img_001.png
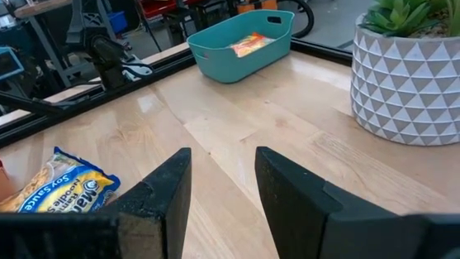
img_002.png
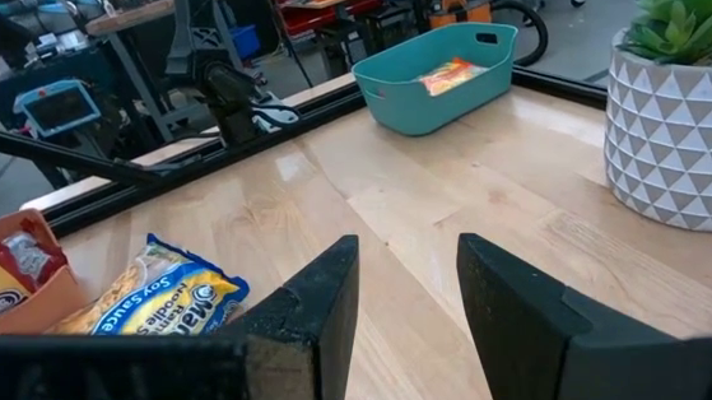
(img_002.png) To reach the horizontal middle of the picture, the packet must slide right.
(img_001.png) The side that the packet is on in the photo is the left.
